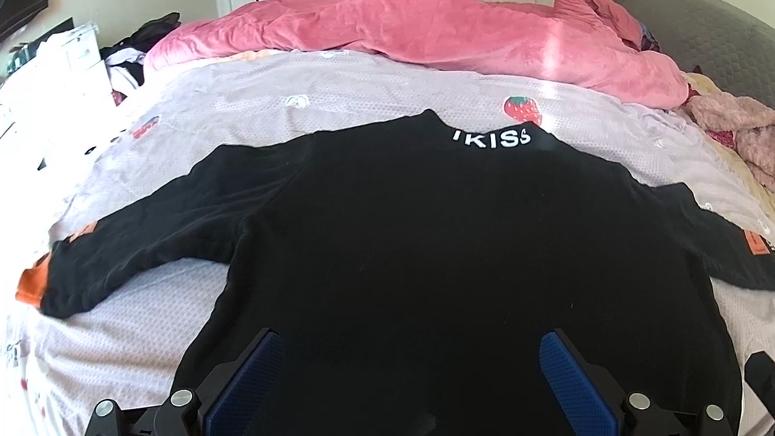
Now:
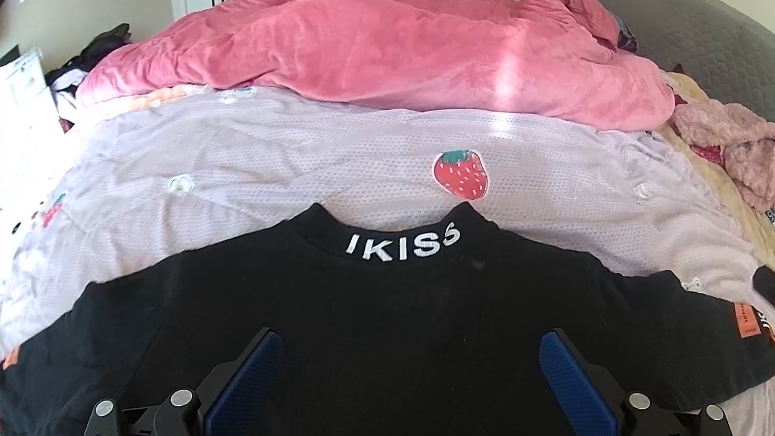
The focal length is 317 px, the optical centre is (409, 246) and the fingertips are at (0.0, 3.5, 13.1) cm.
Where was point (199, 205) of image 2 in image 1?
[320, 112]
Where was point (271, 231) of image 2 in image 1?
[394, 122]
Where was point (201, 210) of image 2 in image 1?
[323, 115]
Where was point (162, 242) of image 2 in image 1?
[289, 131]
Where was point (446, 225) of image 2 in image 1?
[521, 129]
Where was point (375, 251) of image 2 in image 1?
[473, 141]
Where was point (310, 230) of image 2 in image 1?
[425, 124]
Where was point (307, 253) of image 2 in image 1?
[424, 137]
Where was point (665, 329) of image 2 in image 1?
[685, 219]
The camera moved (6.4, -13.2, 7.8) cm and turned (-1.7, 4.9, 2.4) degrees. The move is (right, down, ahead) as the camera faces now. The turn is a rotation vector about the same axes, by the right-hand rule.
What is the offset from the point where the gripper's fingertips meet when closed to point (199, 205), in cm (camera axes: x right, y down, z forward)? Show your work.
Same point in image 1: (320, 112)
Lens distortion: too large to triangulate
Estimated depth ≈ 26.8 cm
Right of the camera ≈ -21.3 cm
Down from the camera ≈ -4.1 cm
From the fingertips = (right, down, depth) - fingertips = (-21.3, -4.1, 26.8) - (0.0, 3.5, 13.1) = (-21.3, -7.6, 13.7) cm
Is that point where the fingertips would close? no
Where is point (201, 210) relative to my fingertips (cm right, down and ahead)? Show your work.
Same point in image 1: (323, 115)
Lens distortion: too large to triangulate
Estimated depth ≈ 26.5 cm
Right of the camera ≈ -20.7 cm
Down from the camera ≈ -3.6 cm
From the fingertips = (right, down, depth) - fingertips = (-20.7, -3.6, 26.5) - (0.0, 3.5, 13.1) = (-20.7, -7.1, 13.4) cm
Is that point where the fingertips would close? no
